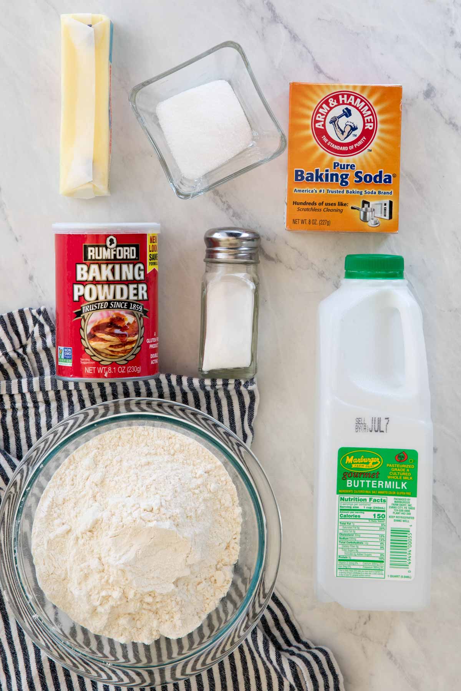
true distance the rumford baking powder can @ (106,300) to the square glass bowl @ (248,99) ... 16.9 cm
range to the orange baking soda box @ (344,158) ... 49.0 cm
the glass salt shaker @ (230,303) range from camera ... 48.5 cm
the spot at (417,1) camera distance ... 50.3 cm
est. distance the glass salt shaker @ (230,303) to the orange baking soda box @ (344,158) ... 12.4 cm
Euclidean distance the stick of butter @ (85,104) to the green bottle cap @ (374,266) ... 21.9 cm
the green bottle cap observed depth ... 47.0 cm
